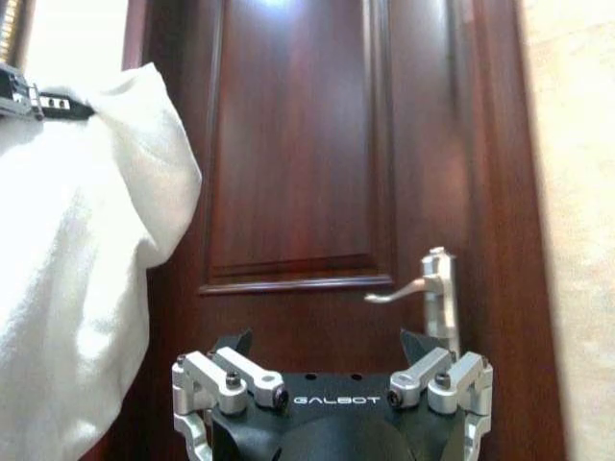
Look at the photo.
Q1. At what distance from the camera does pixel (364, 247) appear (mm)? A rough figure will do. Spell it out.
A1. five hundred forty-seven millimetres

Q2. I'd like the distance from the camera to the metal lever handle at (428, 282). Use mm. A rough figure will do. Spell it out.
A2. four hundred sixty-four millimetres

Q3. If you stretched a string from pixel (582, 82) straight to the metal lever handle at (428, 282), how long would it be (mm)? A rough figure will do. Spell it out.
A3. two hundred fifty-one millimetres

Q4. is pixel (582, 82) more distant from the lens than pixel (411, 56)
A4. no

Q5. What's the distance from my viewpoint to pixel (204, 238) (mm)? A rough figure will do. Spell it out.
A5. seven hundred twenty-six millimetres

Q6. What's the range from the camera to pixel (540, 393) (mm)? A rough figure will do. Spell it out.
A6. three hundred thirty-three millimetres

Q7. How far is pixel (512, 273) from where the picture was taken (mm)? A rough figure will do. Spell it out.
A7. three hundred fifty-six millimetres

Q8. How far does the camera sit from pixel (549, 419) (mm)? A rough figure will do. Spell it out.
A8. three hundred twenty-seven millimetres

